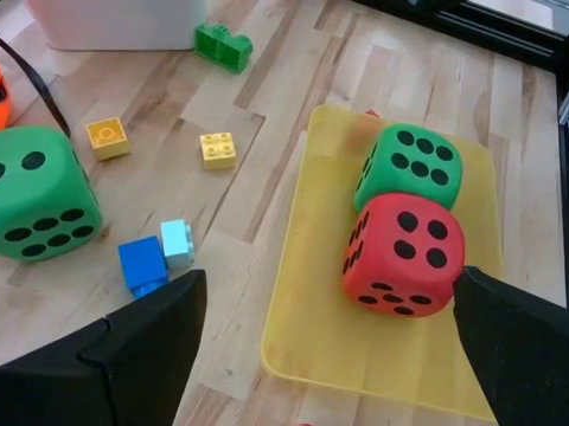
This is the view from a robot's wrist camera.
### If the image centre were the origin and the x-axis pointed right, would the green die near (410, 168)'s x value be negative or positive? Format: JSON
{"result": "positive"}

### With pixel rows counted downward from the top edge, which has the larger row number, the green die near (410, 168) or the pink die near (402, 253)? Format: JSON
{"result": "the pink die"}

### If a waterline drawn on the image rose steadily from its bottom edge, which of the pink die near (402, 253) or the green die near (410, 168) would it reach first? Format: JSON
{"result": "the pink die"}

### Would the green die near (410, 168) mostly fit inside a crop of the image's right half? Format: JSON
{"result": "yes"}

